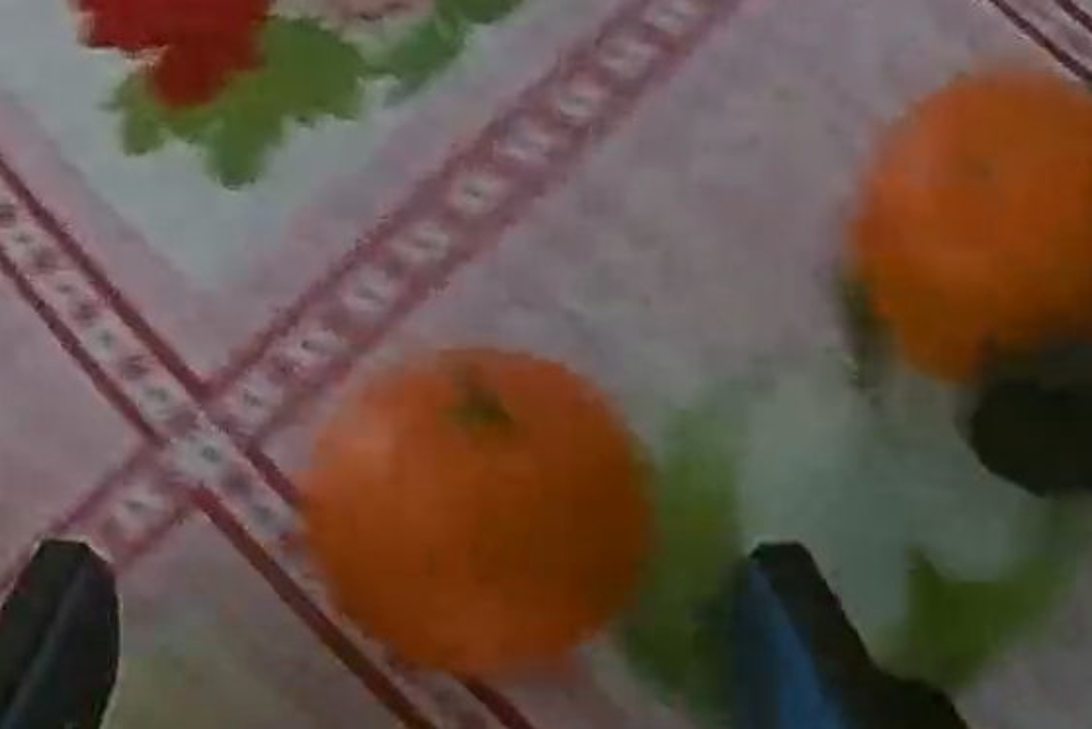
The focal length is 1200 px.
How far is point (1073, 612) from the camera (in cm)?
12.0
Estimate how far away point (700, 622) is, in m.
0.125
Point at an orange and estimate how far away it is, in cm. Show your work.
Pixel: (473, 489)
Endpoints: (315, 560), (642, 467)
Size in the image = sqrt((642 - 315)^2 + (560 - 467)^2) = 340 px
True size: about 3.2 cm
Depth = focal length * true size / size in the image = 1200 * 3.2 / 340 = 11.3 cm
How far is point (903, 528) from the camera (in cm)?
12.7
